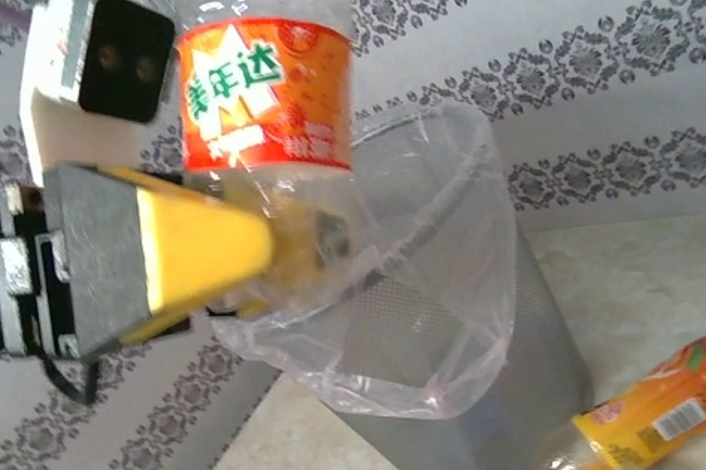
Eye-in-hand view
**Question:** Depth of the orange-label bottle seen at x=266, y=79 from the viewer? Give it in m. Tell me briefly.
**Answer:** Depth: 0.167 meters.

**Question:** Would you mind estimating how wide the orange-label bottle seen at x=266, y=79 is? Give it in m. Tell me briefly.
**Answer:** roughly 0.052 meters

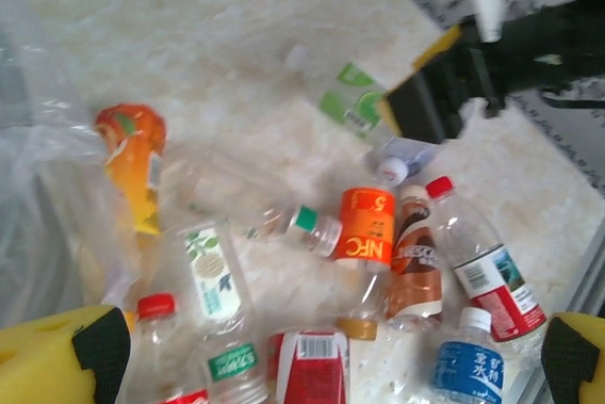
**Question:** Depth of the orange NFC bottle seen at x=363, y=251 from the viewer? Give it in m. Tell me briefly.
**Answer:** Depth: 0.413 meters.

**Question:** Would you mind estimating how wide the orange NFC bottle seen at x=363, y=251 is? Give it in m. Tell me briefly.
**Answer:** roughly 0.054 meters

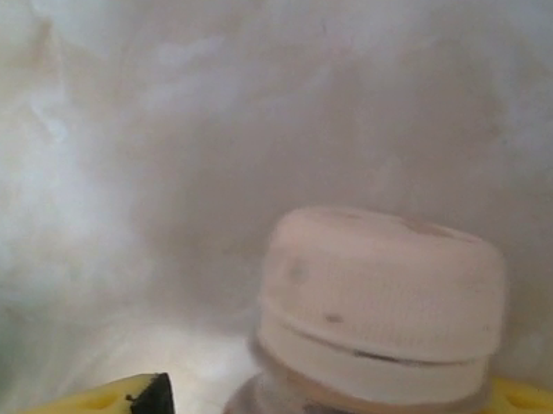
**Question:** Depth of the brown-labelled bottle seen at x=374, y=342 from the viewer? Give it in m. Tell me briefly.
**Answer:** Depth: 0.069 meters.

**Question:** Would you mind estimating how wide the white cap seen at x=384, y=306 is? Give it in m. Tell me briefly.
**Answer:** roughly 0.034 meters

